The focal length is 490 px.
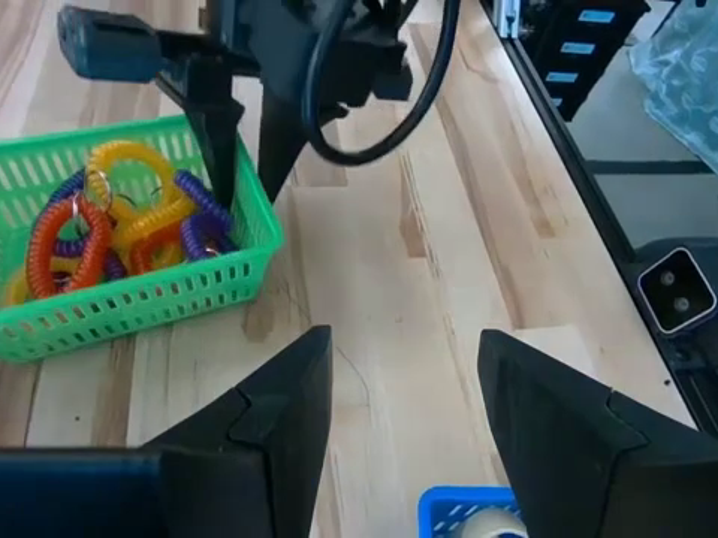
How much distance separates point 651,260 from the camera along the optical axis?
334mm

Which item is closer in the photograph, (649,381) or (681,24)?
(649,381)

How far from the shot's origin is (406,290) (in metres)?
0.305

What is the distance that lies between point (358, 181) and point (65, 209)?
0.185 m

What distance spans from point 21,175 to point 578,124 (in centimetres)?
203.1

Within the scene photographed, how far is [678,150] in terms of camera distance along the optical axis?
6.336 feet

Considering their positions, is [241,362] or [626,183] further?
[626,183]

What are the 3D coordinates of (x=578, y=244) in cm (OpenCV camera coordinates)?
(15.8, -1.8, 34.8)

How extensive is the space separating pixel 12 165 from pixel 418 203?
9.60 inches

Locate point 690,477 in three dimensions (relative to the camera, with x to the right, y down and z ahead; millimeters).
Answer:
(33, 21, 47)

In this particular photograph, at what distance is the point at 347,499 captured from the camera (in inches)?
9.19

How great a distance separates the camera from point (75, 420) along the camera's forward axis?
0.772 ft

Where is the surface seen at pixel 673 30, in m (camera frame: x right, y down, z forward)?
(1.336, -1.013, 2.029)

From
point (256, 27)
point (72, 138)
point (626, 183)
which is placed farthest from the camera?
point (626, 183)

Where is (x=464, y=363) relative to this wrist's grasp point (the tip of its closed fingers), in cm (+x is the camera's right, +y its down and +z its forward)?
(5.1, 3.6, 17.3)

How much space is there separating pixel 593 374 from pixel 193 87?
0.274 metres

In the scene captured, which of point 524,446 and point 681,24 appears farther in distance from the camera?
point 681,24

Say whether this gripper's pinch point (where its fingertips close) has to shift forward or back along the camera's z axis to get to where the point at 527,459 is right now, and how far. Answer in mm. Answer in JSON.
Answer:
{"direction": "back", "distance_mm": 27}

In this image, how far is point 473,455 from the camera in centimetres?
25.4

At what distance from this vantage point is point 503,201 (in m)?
0.361

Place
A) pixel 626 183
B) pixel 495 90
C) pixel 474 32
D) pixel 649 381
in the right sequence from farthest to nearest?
pixel 626 183 → pixel 474 32 → pixel 495 90 → pixel 649 381

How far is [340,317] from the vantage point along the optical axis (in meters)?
0.288

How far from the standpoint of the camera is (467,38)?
1.569ft

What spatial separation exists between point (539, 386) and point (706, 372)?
0.935ft

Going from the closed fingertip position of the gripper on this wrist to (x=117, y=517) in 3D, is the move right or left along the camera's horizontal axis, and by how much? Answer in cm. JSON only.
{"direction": "left", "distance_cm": 2.9}

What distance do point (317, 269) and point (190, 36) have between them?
144 mm

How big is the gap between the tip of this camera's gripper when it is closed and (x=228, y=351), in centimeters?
17.9
